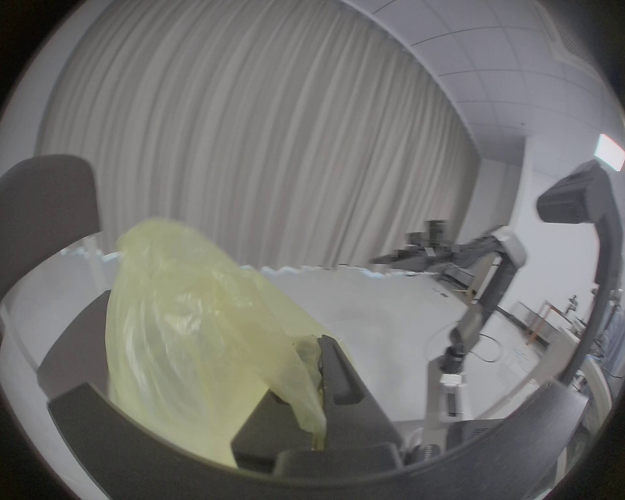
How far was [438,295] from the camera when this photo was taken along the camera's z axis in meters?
2.12

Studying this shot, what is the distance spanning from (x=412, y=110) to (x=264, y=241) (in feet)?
7.45

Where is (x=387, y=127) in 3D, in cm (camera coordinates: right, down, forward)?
(79.4, -131.9, 145.4)

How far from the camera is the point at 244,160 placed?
43.83 inches

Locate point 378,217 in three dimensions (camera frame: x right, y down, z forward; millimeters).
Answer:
(744, -377, 1849)

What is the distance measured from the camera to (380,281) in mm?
2046

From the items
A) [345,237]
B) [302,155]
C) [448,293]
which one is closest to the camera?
[302,155]

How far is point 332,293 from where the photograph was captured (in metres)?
1.49

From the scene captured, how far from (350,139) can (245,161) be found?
95.0 cm

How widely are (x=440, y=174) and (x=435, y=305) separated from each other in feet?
6.28

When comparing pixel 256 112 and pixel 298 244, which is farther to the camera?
pixel 298 244

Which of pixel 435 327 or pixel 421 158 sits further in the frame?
pixel 421 158

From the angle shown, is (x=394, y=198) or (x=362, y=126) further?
(x=394, y=198)

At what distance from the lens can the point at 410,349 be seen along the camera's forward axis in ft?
3.42

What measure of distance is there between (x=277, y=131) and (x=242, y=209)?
65.7cm

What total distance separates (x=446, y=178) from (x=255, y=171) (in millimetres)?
2793

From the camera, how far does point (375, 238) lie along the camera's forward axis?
1.98 meters

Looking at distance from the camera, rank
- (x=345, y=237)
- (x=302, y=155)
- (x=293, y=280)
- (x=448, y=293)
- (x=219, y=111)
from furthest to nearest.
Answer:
(x=448, y=293)
(x=345, y=237)
(x=293, y=280)
(x=302, y=155)
(x=219, y=111)

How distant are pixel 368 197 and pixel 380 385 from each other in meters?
1.60

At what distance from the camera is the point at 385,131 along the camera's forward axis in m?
1.46

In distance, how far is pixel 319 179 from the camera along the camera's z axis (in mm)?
1401

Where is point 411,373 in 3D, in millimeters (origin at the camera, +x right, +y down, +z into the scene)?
(629, 791, 838)

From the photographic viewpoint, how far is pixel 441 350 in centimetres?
107.5
